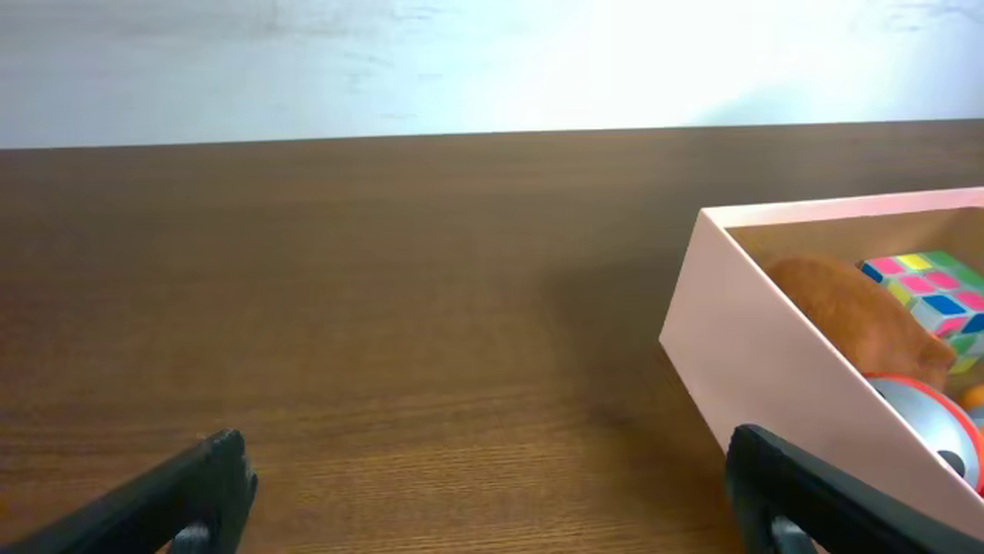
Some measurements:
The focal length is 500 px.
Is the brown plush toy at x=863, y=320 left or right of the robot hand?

Right.

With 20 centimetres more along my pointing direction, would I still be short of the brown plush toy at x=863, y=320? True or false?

False.

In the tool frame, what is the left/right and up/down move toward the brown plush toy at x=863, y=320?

17.4 centimetres to the right, then 4.8 centimetres down.

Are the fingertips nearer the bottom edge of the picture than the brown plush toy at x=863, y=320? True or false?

True.

